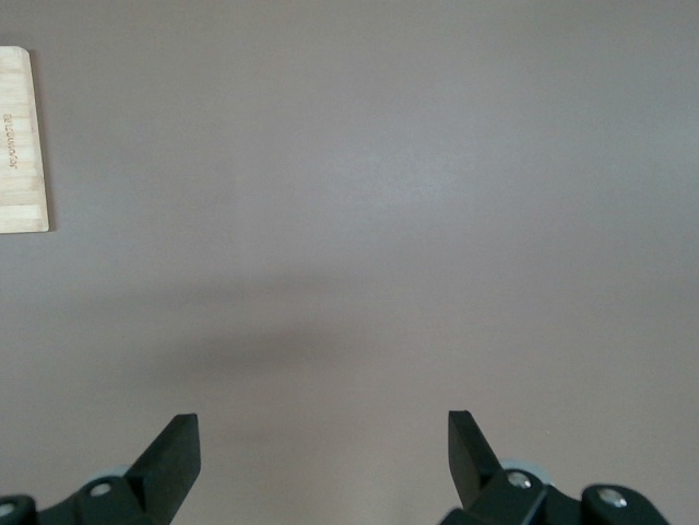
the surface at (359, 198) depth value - 58.6 cm
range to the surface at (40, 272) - 58.3 cm
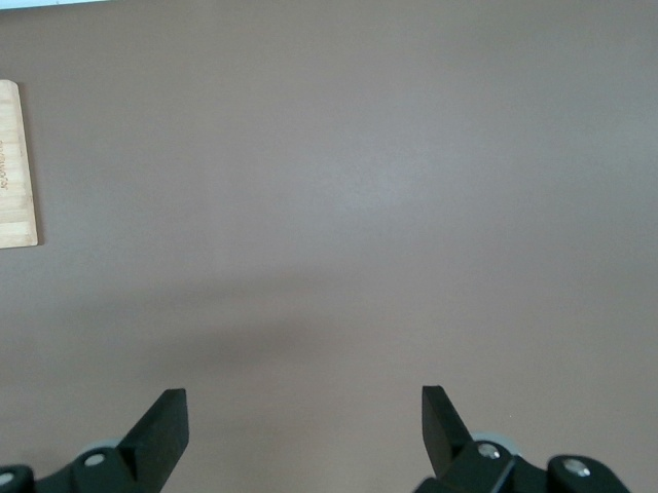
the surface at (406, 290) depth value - 61.0 cm
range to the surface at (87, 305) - 59.8 cm
